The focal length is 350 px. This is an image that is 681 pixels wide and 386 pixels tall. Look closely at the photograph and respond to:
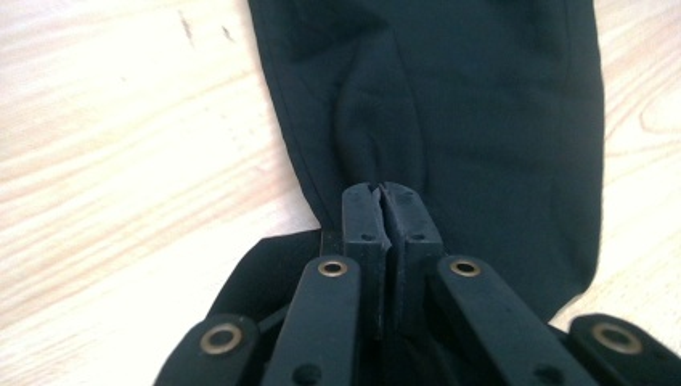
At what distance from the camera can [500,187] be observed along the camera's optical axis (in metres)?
0.15

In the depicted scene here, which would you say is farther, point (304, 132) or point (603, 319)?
point (304, 132)

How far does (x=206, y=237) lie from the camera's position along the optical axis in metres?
0.14

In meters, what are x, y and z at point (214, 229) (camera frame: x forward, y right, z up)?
(0.145, -0.053, -0.015)

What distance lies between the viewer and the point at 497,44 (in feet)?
0.64

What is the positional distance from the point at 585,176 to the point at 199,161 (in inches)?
6.65

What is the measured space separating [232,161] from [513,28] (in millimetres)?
175

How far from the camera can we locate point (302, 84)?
7.28 inches

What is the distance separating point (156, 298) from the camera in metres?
0.13

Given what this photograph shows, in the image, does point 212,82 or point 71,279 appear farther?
point 212,82

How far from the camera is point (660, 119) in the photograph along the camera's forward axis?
16.1 centimetres

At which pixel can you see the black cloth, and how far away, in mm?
[450, 97], 179 mm

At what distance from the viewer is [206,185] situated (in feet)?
0.51

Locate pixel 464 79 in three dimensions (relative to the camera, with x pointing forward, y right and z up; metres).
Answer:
(0.184, 0.066, 0.060)

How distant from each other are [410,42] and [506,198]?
106 millimetres

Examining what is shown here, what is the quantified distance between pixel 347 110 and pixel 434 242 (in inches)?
4.23

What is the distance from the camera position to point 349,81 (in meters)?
0.18

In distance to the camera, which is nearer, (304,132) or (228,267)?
(228,267)
